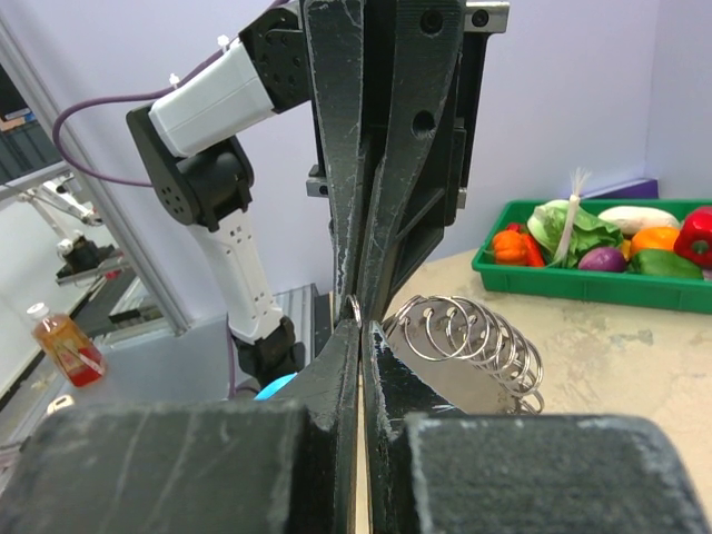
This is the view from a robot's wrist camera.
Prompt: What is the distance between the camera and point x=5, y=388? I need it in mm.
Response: about 2421 mm

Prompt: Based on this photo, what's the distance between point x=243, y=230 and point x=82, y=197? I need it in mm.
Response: about 943 mm

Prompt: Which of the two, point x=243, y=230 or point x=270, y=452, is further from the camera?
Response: point x=243, y=230

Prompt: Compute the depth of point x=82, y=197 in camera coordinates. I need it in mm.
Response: about 1204 mm

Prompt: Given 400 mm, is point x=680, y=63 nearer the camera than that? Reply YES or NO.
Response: NO

